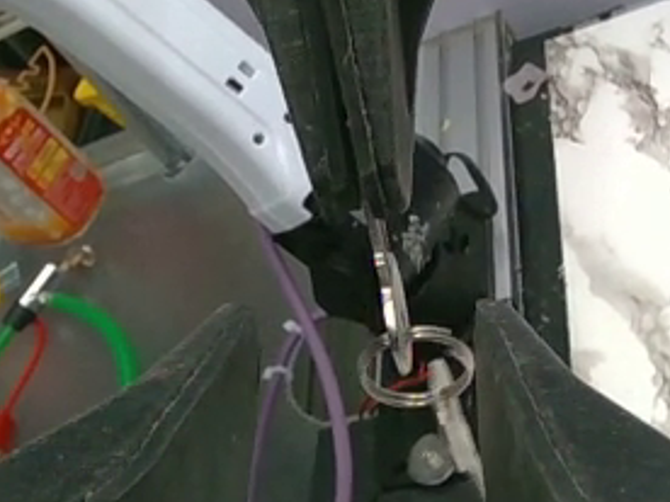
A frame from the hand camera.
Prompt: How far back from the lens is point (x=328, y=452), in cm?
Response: Roughly 55.8cm.

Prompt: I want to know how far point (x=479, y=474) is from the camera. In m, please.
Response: I'd estimate 0.494m.

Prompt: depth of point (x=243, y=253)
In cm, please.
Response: Roughly 71.6cm from the viewpoint.

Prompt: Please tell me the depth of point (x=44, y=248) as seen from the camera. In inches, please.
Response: 33.7in or so.

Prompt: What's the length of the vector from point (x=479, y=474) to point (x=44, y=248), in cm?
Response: 50.1cm

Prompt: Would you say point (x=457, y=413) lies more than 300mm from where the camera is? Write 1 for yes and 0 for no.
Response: 1

